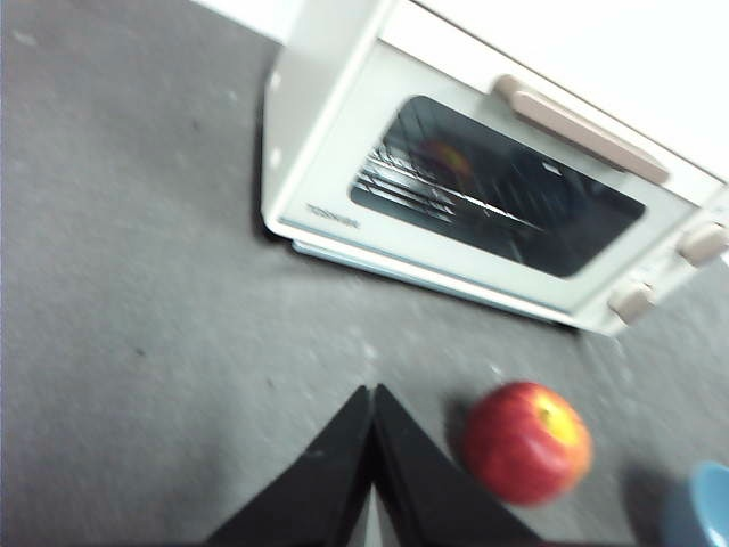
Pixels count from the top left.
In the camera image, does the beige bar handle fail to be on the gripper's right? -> no
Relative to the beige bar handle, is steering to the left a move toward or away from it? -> away from
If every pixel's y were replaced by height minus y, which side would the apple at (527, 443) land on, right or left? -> right
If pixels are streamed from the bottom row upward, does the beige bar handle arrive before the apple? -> no
